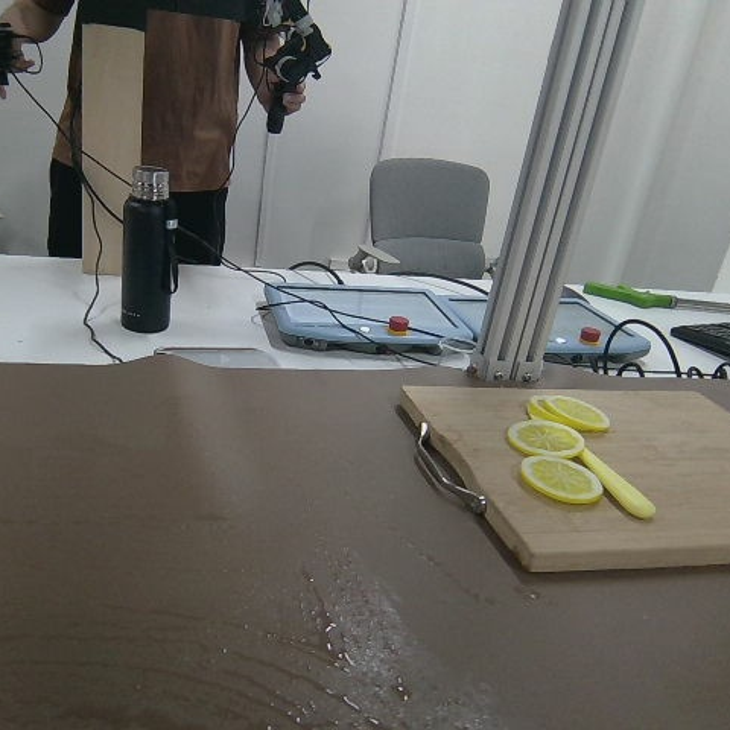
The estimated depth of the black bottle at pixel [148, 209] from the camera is 94.6 cm.
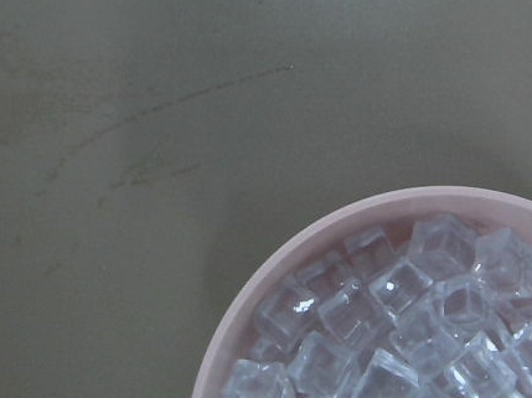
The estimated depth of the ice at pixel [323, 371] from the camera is 25.1 cm.
